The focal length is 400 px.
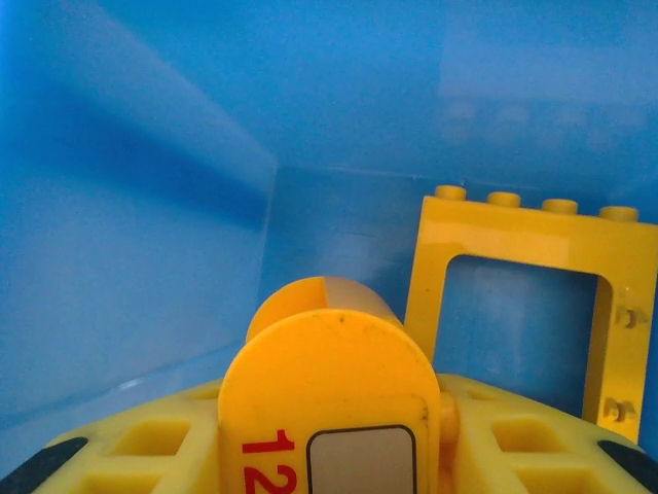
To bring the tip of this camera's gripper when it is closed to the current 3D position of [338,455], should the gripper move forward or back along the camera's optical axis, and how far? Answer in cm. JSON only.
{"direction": "back", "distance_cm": 2.6}

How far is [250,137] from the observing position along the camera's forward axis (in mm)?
132

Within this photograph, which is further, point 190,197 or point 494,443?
point 190,197

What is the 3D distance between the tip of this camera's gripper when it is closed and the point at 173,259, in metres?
0.06

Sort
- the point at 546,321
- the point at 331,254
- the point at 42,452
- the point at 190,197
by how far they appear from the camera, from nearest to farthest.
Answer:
the point at 42,452
the point at 190,197
the point at 546,321
the point at 331,254

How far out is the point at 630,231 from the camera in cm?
10.8

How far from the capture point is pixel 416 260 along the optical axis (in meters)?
0.12

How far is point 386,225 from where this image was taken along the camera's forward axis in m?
0.15

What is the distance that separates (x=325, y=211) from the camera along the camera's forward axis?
0.15m

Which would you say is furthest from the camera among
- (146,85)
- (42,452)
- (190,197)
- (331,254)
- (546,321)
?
(331,254)

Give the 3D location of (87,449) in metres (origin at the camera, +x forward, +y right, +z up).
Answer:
(0.061, -0.037, -0.031)

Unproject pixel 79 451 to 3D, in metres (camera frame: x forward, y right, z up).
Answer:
(0.060, -0.038, -0.031)

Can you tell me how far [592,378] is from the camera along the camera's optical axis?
0.12 m

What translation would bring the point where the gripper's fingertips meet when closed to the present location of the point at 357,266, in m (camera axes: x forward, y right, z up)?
(0.059, 0.007, 0.028)

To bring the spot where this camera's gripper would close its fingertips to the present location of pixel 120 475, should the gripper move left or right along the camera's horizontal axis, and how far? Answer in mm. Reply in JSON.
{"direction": "left", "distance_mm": 32}

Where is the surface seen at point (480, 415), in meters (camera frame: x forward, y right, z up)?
(0.070, 0.026, -0.029)

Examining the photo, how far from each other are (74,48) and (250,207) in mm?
79

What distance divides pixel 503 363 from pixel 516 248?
0.04m

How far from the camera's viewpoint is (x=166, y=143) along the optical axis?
9.7cm

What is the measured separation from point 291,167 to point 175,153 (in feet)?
0.20

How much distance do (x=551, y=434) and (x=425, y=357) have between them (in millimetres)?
26

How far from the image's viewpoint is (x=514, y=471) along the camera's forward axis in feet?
0.18

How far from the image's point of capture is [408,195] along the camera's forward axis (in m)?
0.15

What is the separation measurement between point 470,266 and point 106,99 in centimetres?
11.7

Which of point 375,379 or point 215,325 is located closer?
point 375,379

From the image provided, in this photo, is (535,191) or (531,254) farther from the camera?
(535,191)
